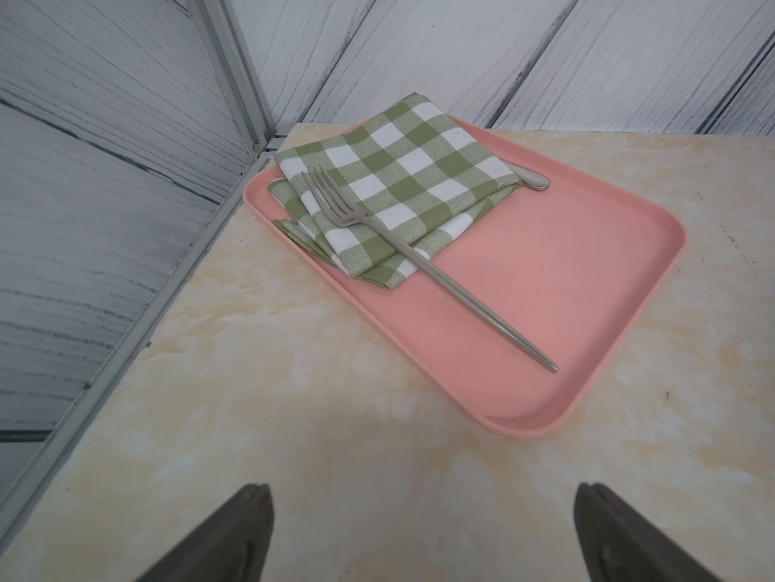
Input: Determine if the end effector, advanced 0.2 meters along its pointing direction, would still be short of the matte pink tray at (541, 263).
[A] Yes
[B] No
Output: [B]
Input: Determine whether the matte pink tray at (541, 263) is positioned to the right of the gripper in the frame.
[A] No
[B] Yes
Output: [B]
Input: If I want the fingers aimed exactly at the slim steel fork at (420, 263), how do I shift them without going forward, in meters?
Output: Right 0.008 meters, then up 0.010 meters.
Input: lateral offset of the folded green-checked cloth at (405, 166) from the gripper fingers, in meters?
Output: Left 0.003 meters.
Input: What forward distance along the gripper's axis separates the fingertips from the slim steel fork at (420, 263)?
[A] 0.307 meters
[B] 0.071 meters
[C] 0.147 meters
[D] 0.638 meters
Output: [C]
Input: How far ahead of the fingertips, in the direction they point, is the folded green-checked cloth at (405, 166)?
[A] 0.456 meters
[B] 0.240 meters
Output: [B]
